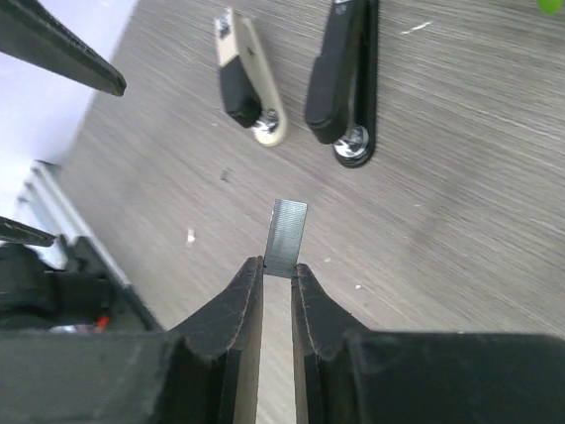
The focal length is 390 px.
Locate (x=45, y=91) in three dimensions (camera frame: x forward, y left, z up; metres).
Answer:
(0.603, 0.369, 0.187)

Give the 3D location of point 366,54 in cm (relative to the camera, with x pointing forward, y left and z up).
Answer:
(31.9, -6.9, 12.9)

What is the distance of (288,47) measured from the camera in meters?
0.387

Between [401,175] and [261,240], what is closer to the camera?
[401,175]

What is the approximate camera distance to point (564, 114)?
0.248 m

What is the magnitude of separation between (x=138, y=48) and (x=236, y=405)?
1.888 feet

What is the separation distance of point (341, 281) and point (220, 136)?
0.209m

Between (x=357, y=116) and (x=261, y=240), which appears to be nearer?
(x=357, y=116)

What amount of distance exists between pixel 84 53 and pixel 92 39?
1.674 ft

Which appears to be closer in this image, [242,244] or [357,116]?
[357,116]

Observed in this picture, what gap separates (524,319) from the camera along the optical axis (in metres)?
0.241

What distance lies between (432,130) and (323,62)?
0.097 meters

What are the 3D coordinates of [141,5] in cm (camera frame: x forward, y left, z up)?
(55.3, 20.0, 29.2)

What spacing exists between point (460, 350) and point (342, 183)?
0.301 meters

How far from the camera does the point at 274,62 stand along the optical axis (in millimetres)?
394

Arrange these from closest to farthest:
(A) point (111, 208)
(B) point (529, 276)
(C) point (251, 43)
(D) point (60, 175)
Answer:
(B) point (529, 276)
(C) point (251, 43)
(A) point (111, 208)
(D) point (60, 175)

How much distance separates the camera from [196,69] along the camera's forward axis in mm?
461

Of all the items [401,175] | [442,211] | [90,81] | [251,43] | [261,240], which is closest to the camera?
[90,81]

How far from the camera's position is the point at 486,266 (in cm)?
25.8

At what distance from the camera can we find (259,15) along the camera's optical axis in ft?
1.366

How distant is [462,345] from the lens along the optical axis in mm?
33

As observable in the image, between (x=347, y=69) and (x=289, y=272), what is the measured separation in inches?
7.42

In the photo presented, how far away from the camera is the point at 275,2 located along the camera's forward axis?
0.406 metres
